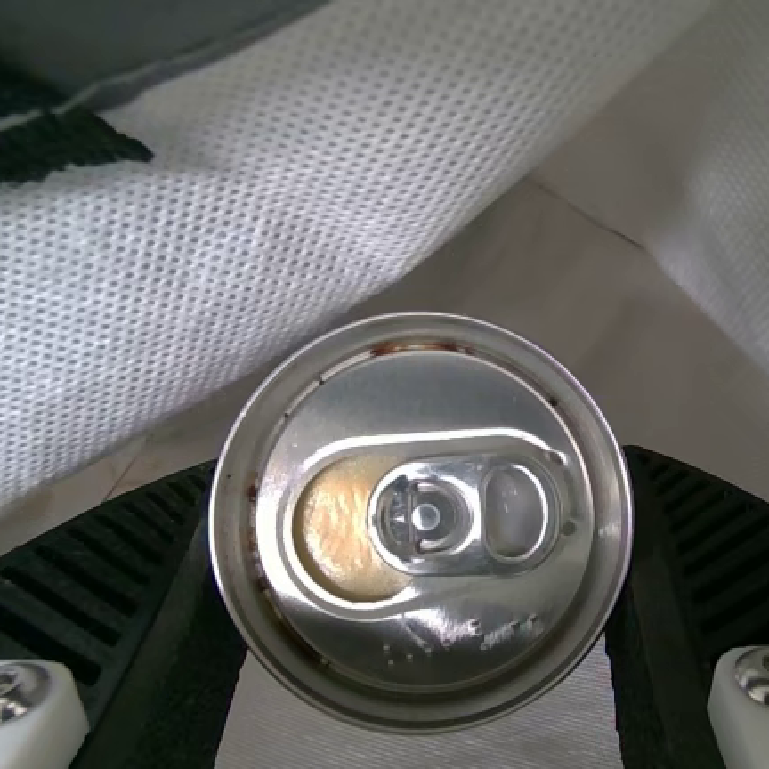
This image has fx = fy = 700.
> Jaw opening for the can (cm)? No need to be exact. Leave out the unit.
5
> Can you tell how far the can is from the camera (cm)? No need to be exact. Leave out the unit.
9
